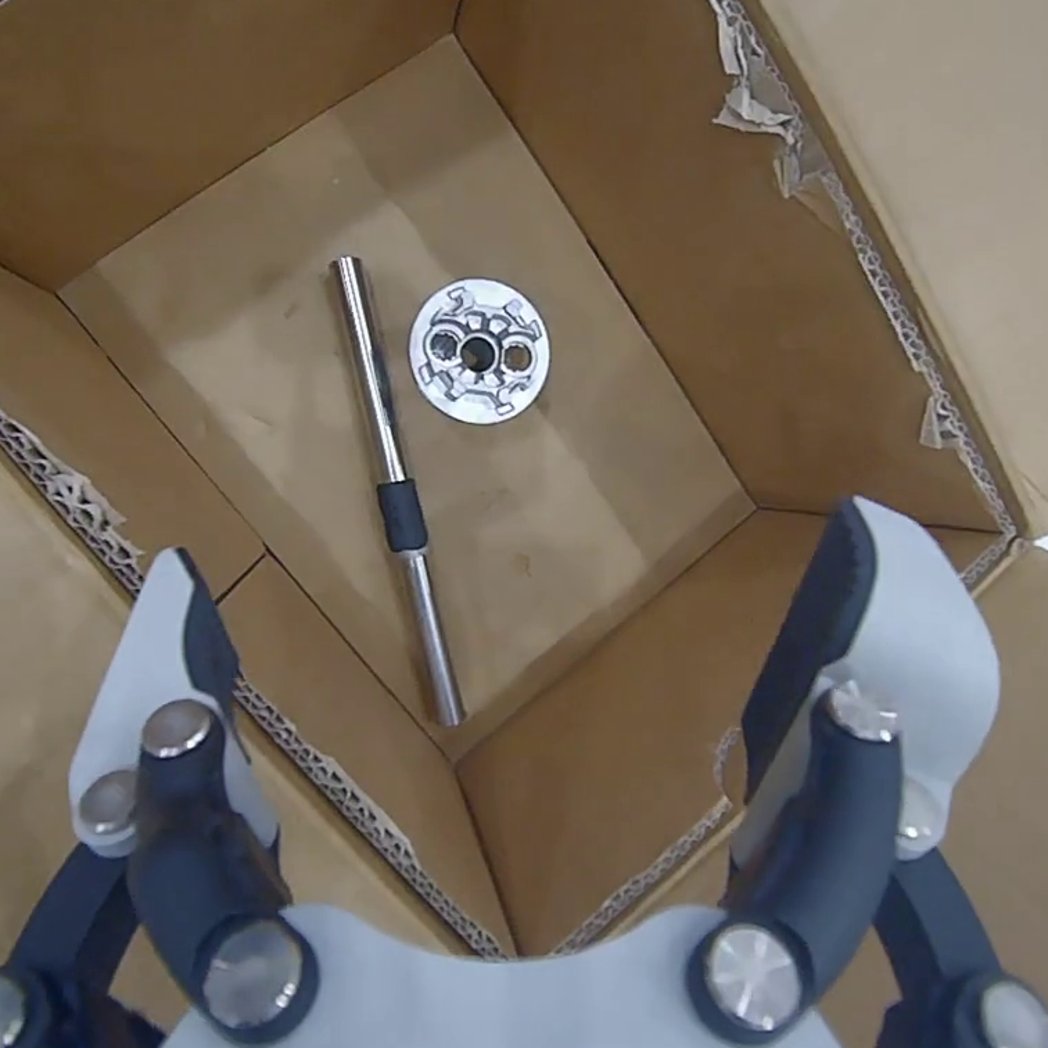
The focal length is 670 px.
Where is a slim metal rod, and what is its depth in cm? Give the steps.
Pixel: (402, 517)
Opposite edges: (341, 259), (452, 725)
Size in the image = sqrt((452 - 341)**2 + (725 - 259)**2) = 479 px
Actual size ~ 22.5 cm
Depth = focal length * actual size / size in the image = 670 * 22.5 / 479 = 31.5 cm
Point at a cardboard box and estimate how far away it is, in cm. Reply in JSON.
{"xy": [88, 54], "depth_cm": 18.0}
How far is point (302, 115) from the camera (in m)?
0.29
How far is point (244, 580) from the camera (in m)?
0.25
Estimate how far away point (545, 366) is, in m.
0.32
